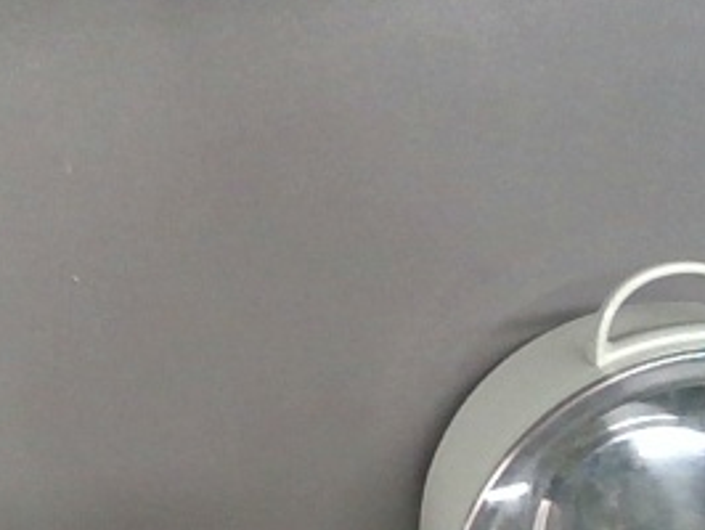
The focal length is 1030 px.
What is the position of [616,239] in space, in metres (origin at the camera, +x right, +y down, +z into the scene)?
(0.139, -0.013, 0.571)

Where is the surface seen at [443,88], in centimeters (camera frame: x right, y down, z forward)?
(4.7, -9.3, 56.1)

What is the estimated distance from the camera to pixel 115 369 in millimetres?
570

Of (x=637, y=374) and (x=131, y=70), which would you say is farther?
(x=131, y=70)

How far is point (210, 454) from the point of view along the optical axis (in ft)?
1.890

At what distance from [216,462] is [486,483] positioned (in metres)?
0.183

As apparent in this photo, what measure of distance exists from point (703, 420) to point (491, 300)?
0.403ft

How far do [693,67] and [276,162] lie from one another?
22.2 centimetres

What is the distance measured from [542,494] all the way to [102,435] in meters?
0.244

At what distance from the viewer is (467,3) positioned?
557mm

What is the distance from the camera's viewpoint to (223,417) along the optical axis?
1.884ft

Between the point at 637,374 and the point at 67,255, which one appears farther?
the point at 67,255

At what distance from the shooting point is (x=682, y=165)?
0.568 metres

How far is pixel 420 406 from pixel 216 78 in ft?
0.697

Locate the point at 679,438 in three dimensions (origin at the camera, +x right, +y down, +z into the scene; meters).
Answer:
(0.162, 0.087, 0.528)

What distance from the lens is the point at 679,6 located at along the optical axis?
561 millimetres

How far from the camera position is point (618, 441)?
0.530m

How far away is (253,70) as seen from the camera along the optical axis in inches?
21.93

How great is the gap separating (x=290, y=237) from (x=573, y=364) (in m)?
0.170

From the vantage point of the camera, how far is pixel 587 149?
56.6 cm

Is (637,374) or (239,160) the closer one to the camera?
(637,374)
